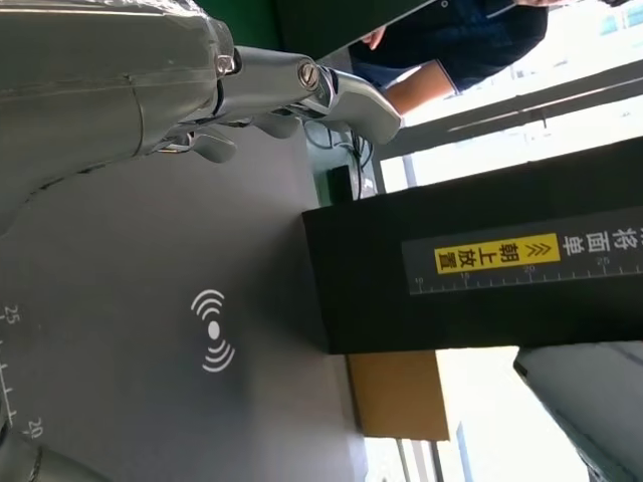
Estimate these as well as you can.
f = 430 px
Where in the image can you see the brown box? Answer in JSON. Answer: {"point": [396, 395]}
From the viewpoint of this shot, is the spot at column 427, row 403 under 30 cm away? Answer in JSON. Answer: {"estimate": false}
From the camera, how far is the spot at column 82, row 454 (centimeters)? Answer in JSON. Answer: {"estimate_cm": 19.4}
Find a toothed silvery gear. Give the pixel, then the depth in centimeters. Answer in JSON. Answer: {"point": null, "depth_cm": null}
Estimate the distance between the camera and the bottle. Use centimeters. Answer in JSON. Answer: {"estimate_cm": null}
